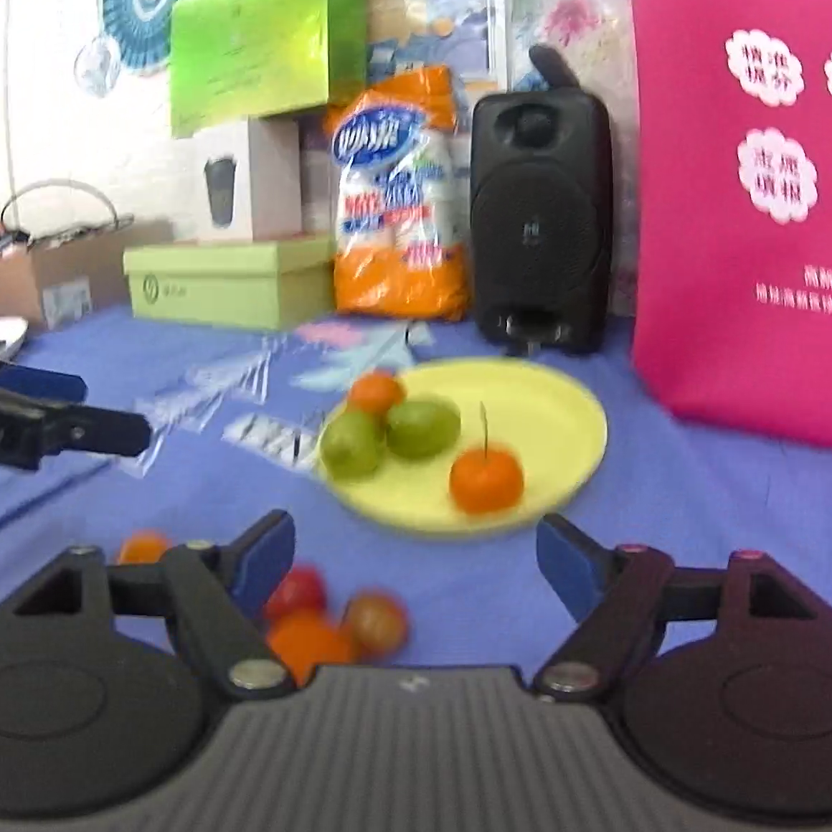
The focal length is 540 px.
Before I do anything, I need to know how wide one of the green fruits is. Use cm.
4 cm
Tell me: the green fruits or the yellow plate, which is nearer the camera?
The green fruits
